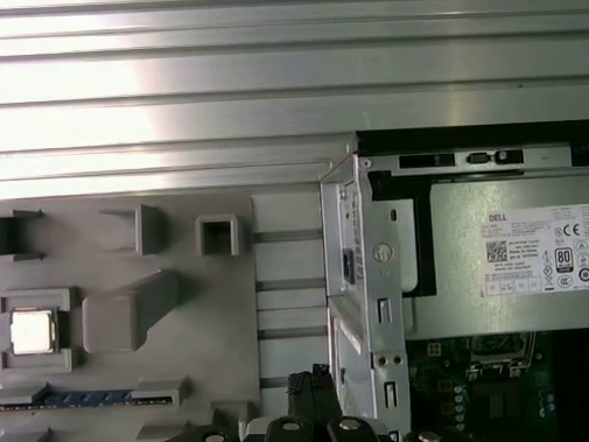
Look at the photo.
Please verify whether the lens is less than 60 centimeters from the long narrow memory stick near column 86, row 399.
yes
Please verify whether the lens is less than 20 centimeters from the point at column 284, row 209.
no
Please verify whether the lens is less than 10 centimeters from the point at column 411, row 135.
no
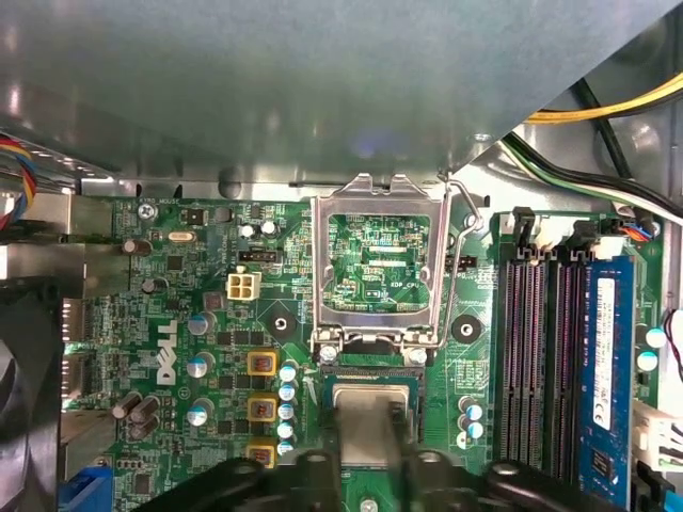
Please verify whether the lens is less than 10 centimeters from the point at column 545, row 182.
no
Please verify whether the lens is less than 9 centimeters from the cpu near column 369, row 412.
no
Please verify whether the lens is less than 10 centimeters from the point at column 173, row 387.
no
